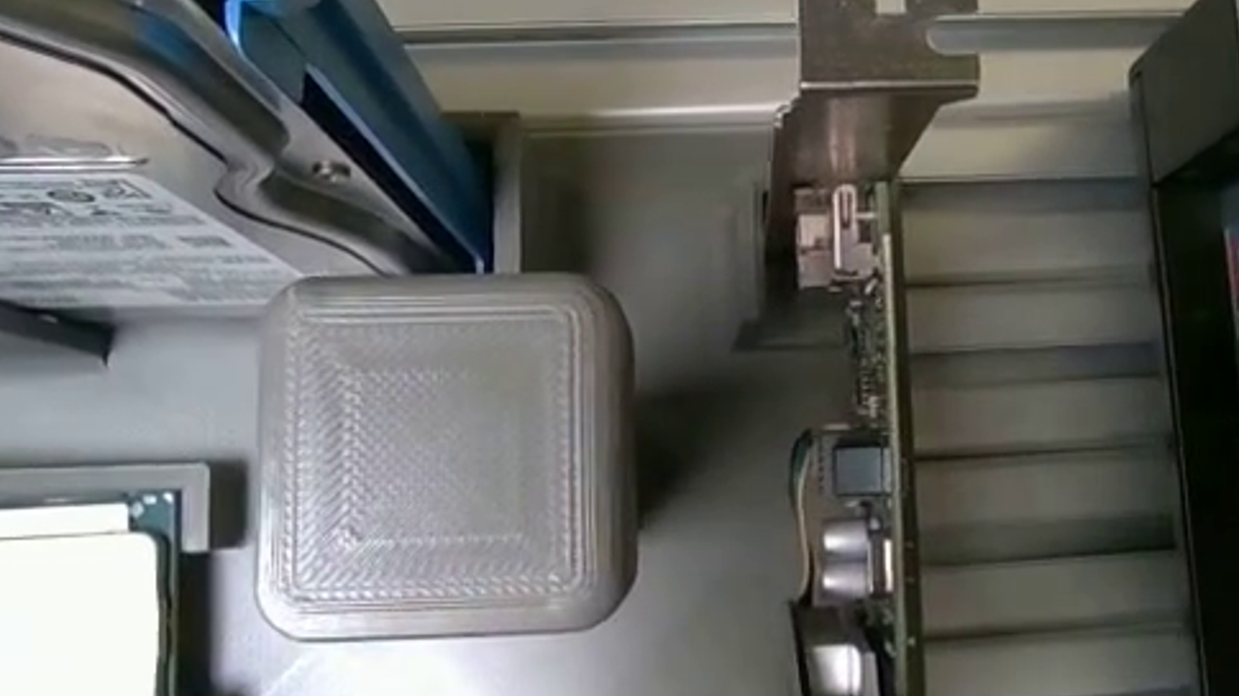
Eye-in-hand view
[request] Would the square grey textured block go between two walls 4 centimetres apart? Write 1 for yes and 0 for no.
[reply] 1
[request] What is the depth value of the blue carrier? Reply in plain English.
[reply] The depth at the blue carrier is 11.2 centimetres.
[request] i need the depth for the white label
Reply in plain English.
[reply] Seen from the camera, the white label lies at a depth of 14.1 centimetres.
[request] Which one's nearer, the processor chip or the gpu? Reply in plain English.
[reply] Of the processor chip and the gpu, the one in front from the camera's view is the gpu.
